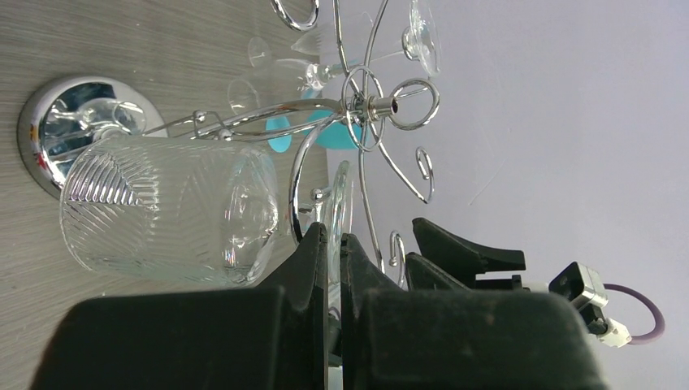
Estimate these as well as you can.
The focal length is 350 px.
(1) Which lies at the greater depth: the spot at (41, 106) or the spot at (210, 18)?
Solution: the spot at (210, 18)
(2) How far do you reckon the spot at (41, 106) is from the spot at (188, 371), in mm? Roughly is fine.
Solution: approximately 410 mm
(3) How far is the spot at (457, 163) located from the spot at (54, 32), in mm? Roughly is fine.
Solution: approximately 662 mm
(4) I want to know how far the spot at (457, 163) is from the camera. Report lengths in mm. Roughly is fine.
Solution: approximately 738 mm
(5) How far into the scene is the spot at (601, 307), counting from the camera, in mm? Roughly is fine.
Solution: approximately 298 mm
